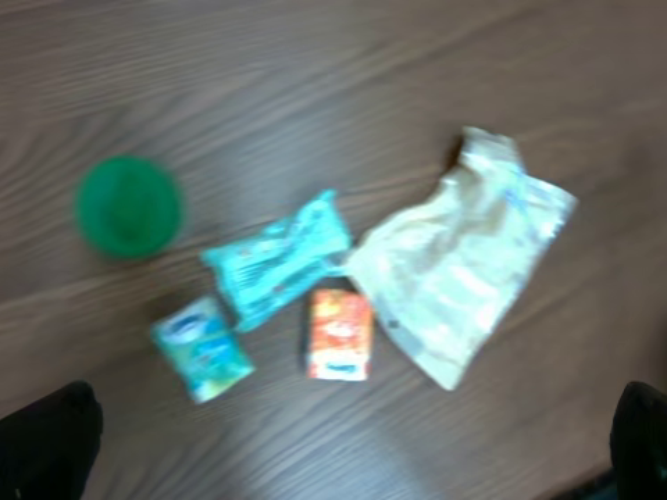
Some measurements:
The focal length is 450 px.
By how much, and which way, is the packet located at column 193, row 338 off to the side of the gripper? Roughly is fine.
left 4 in
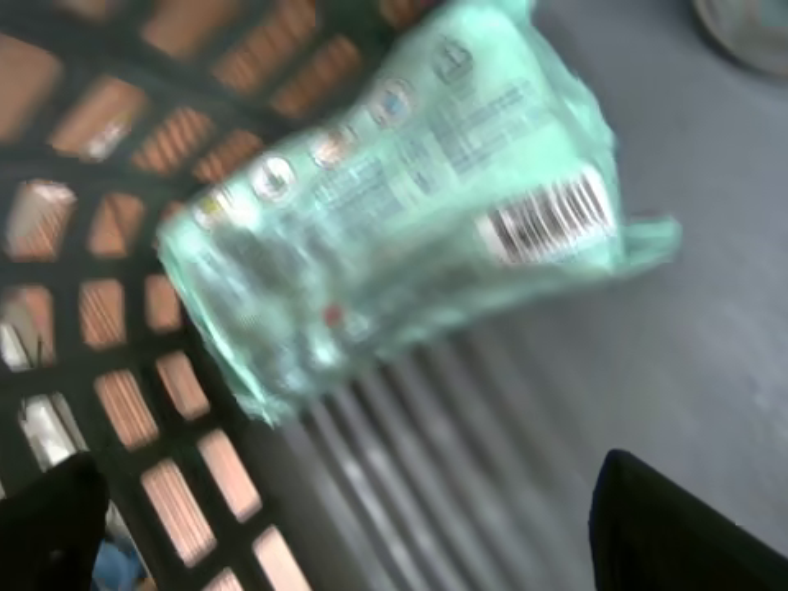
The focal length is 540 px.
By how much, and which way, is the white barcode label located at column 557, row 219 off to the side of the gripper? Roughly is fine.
right 2 in
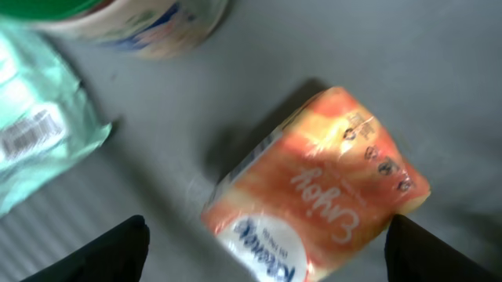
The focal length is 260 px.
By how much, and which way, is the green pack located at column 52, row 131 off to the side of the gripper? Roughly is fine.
left 3 in
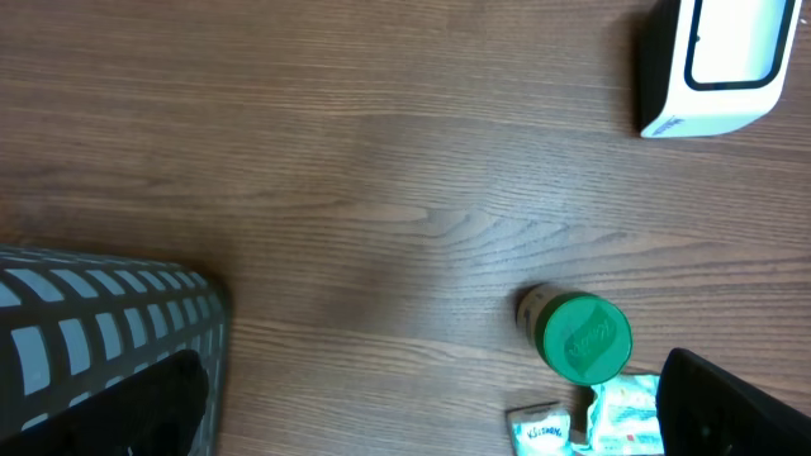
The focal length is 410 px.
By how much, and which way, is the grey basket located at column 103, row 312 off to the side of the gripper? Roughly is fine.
left 6 in
